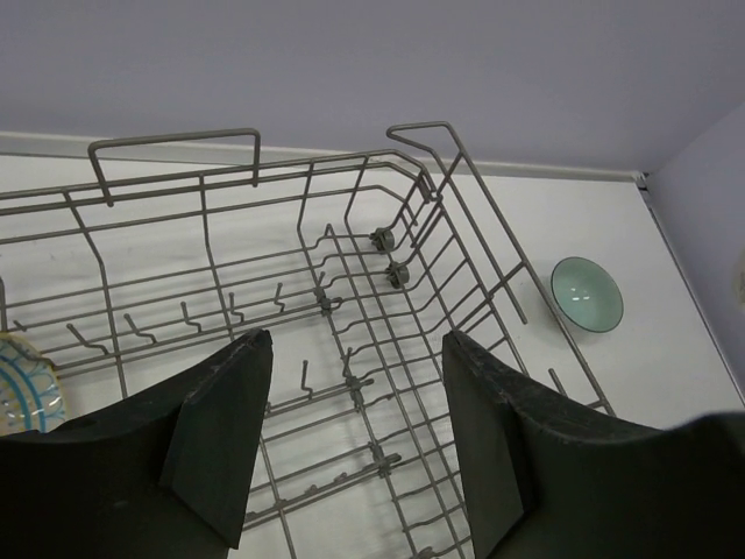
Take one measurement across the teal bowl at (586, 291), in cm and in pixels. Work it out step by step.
Real size ≈ 11.2 cm
Opposite edges: (557, 264), (617, 324)
Size in the image = √((617 - 557)² + (324 - 264)²) = 85 px
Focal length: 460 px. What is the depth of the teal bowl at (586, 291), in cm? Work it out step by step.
Depth = focal length · real size / size in the image = 460 · 11.2 / 85 = 60.6 cm
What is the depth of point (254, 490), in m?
0.43
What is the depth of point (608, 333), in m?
0.66
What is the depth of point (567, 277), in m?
0.64
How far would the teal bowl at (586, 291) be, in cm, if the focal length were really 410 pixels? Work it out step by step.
Depth = focal length · real size / size in the image = 410 · 11.2 / 85 = 54.0 cm
